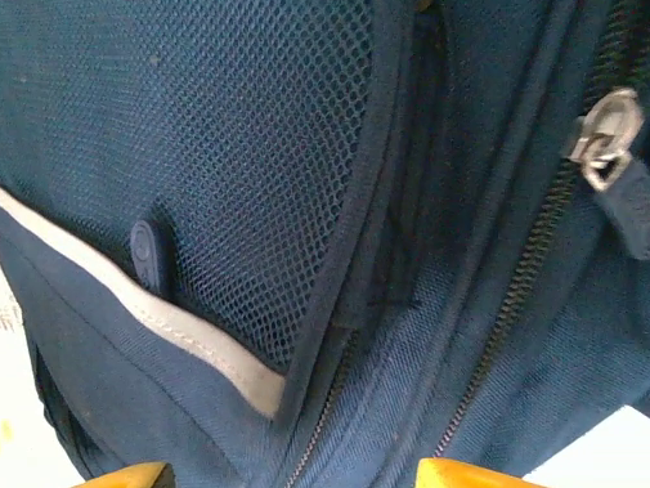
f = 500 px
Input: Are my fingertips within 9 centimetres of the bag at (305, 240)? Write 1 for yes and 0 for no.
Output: 1
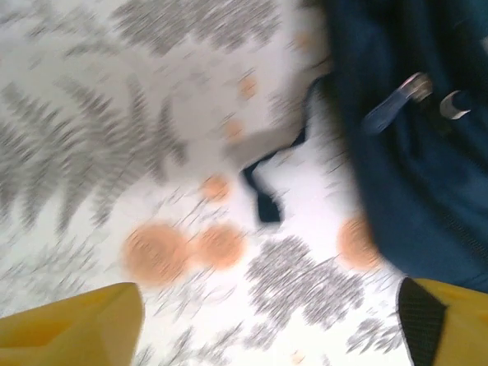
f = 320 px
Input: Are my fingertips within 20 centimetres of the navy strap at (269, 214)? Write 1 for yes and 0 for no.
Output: 1
